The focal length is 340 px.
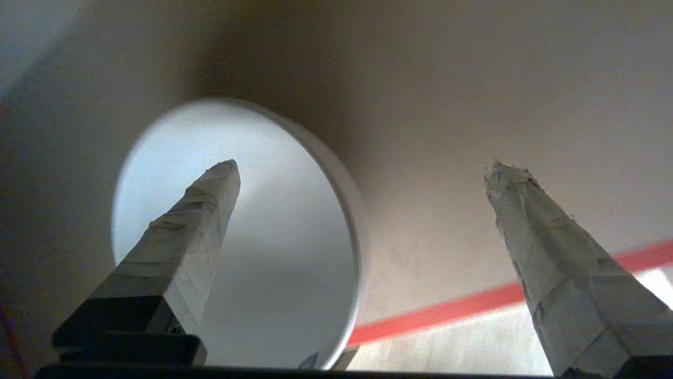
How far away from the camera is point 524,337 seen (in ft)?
2.04

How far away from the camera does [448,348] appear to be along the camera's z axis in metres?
0.68

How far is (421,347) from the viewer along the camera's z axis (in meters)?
0.70
